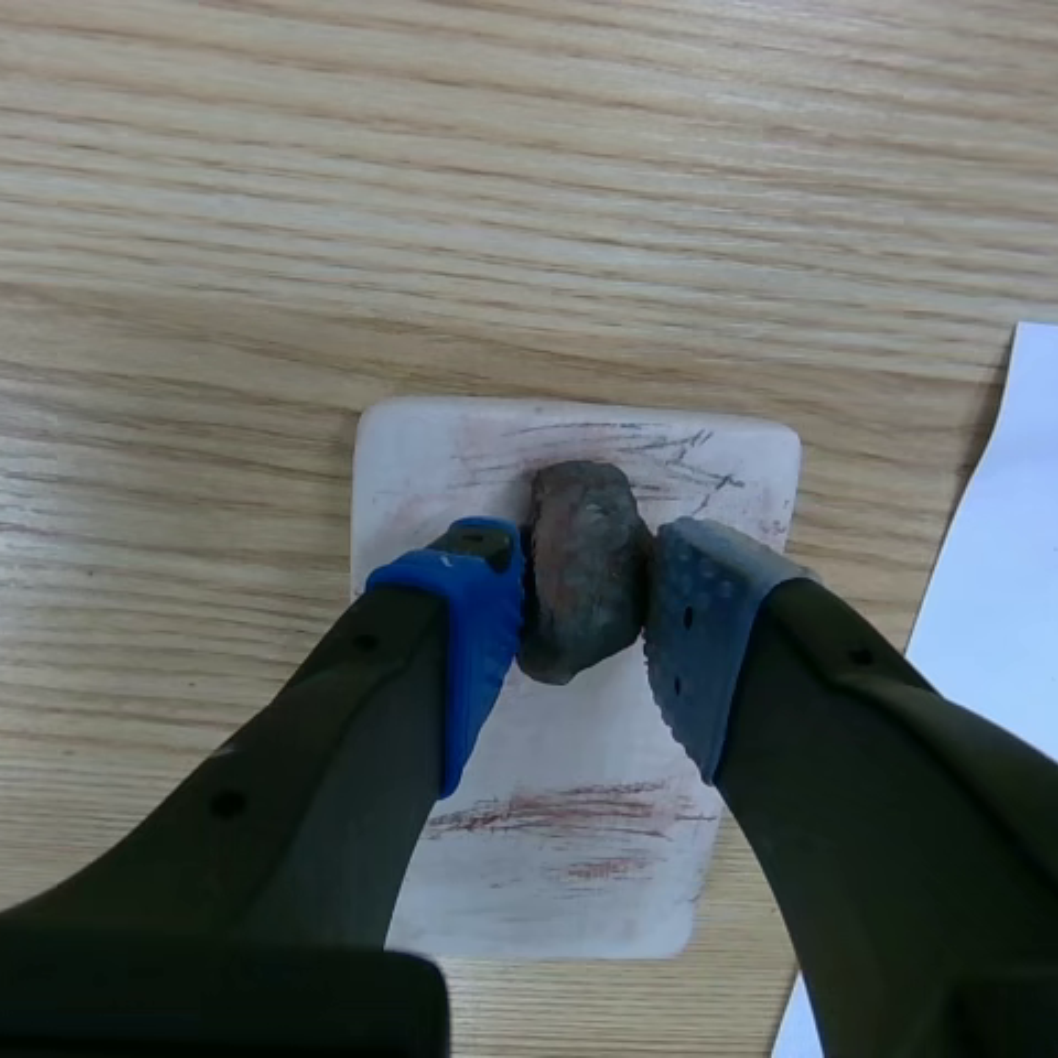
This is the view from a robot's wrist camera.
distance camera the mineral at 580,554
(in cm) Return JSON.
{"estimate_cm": 13.1}
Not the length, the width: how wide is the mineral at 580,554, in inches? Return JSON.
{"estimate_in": 0.7}
